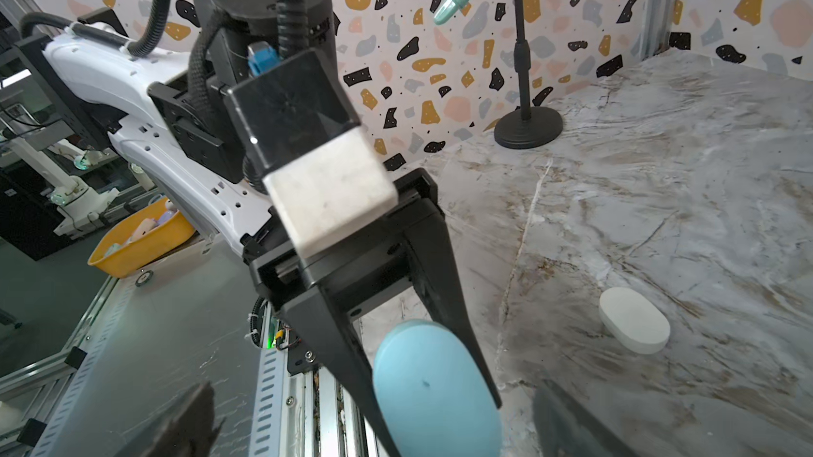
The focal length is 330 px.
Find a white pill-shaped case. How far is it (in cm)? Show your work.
Location: (634, 319)
Opposite edges: (616, 338), (650, 301)
Apparent size = sqrt((650 - 616)^2 + (338 - 301)^2) = 50 px
Physical size: about 4.6 cm
Distance from the camera = focal length * physical size / apparent size = 330 * 4.6 / 50 = 30.4 cm
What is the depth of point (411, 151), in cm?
73.5
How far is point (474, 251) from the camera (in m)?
0.454
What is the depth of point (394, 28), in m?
0.598
